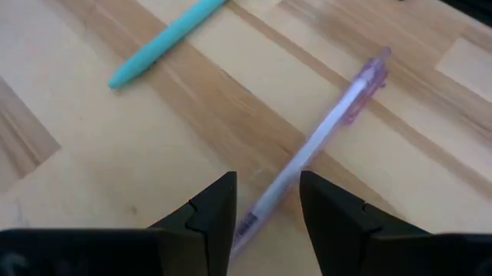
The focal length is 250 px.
If I slice the image with a vertical cut through the gripper, which piece, right or left, would contain the teal pen at 165,41? Answer: left
Measuring x from the photo's centre, increasing to the left, is the teal pen at 165,41's horizontal error positive or negative? Answer: positive
If one sentence says the purple pen at 338,115 is not left of centre and another says the purple pen at 338,115 is not right of centre, which sentence is wrong, the second or the first? Answer: the second
To approach the purple pen at 338,115, should a gripper at the image's centre head right or left in the picture? Answer: right
